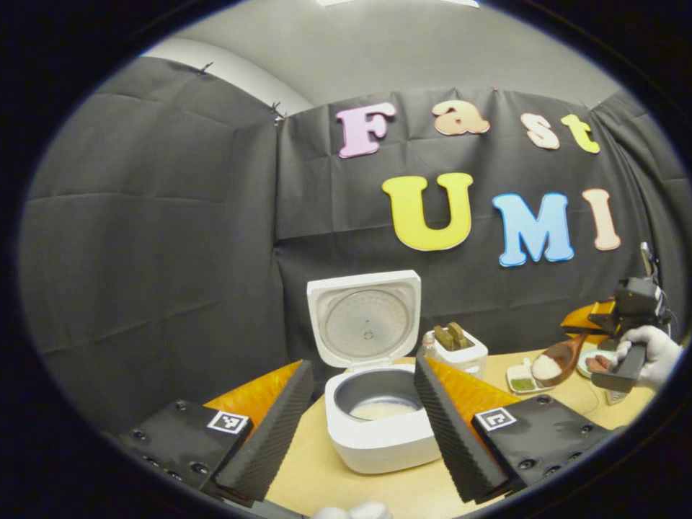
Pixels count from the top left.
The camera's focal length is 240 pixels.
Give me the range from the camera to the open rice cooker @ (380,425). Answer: 296 mm
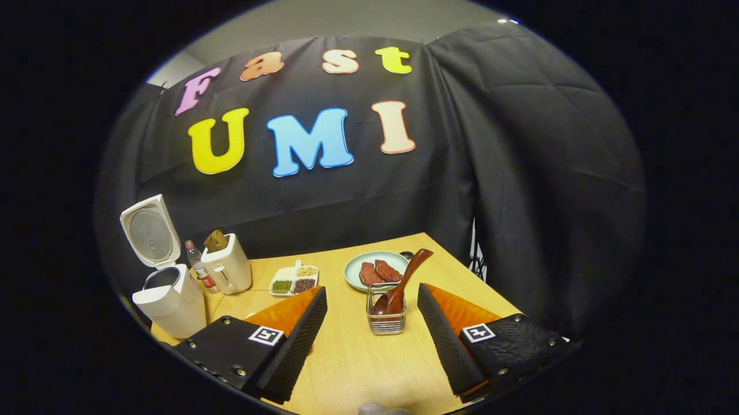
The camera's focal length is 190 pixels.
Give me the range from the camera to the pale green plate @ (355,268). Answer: 547 mm
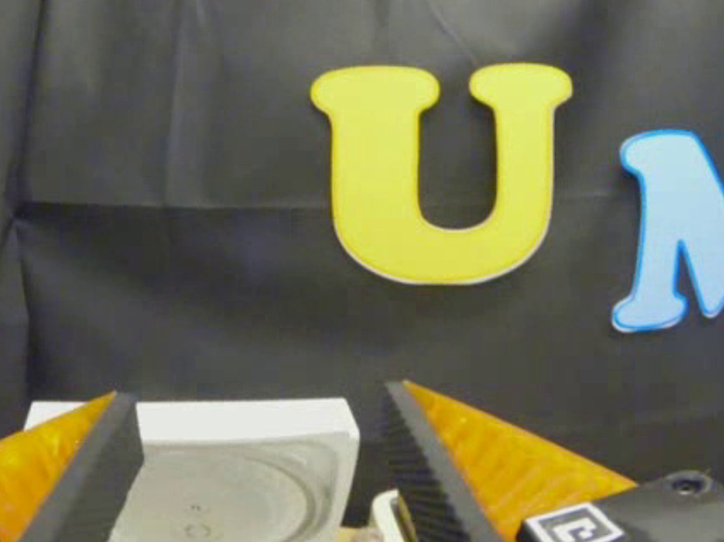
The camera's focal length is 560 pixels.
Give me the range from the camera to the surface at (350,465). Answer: 437 mm
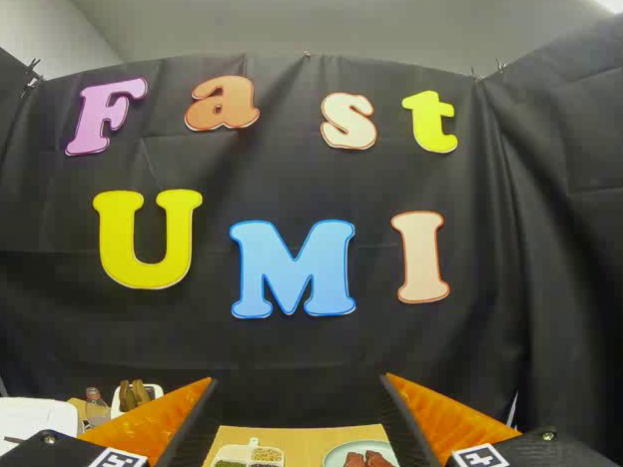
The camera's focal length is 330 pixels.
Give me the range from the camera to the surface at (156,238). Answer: 814 mm
